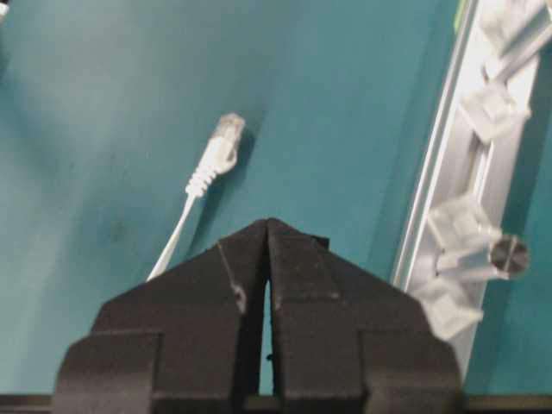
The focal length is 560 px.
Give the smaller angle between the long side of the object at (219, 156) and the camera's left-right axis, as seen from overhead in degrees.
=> ~67°
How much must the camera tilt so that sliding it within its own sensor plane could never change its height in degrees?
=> ~12°
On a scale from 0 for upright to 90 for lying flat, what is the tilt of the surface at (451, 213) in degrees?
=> ~75°
